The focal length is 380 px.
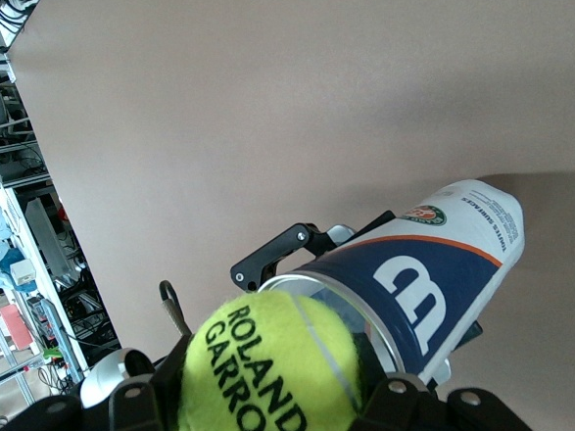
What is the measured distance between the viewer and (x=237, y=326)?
121 millimetres

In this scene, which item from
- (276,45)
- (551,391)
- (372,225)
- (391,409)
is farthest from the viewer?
(276,45)

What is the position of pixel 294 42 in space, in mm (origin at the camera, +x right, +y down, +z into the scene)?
(7, -164, 357)

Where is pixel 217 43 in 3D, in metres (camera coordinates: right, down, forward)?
(-0.079, -0.195, 0.429)

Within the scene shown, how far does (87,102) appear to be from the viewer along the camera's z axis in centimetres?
74.4

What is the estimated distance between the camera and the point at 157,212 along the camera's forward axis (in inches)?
27.23

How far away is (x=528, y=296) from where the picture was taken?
0.938 feet

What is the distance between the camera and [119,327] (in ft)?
3.868

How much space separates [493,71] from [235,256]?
15.92 inches

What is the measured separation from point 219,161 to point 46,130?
736 millimetres

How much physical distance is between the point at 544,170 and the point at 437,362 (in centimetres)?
17.7

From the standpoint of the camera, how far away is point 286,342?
0.116m

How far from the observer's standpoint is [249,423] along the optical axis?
0.105 meters

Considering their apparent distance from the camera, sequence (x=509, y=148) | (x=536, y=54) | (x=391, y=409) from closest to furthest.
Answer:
(x=391, y=409)
(x=536, y=54)
(x=509, y=148)

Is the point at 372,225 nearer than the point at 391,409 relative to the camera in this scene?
No

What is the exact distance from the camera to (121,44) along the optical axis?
57.6 cm

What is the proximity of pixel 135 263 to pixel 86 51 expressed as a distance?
17.60 inches

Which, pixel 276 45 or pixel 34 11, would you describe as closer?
pixel 276 45

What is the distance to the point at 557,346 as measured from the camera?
283mm

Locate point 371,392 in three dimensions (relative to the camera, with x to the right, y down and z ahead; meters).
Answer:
(0.026, 0.055, 0.118)

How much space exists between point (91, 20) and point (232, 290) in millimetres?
495

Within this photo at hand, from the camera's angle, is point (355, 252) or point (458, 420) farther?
point (355, 252)

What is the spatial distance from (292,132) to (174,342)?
0.654 meters
